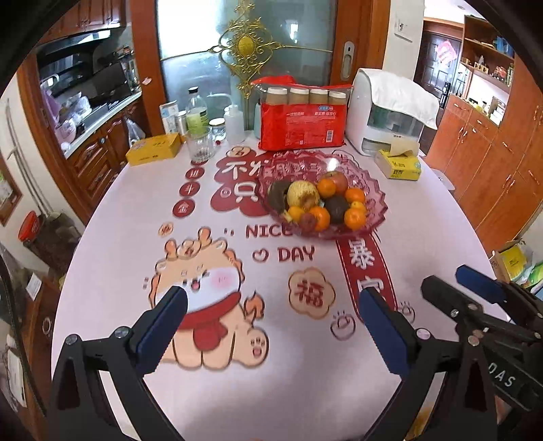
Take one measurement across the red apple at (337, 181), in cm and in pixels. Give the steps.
Real size ≈ 5.6 cm
Endpoints: (329, 171), (345, 191)
Size in pixels = √((345 − 329)² + (191 − 171)²) = 26 px
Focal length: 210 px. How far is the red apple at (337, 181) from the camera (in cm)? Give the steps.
Depth = focal length × real size ÷ size in pixels = 210 × 5.6 ÷ 26 = 45.2 cm
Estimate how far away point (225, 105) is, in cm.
60.1
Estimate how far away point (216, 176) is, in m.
0.53
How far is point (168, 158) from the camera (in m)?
0.59
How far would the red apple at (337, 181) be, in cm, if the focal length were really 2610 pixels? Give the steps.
Depth = focal length × real size ÷ size in pixels = 2610 × 5.6 ÷ 26 = 562.2 cm
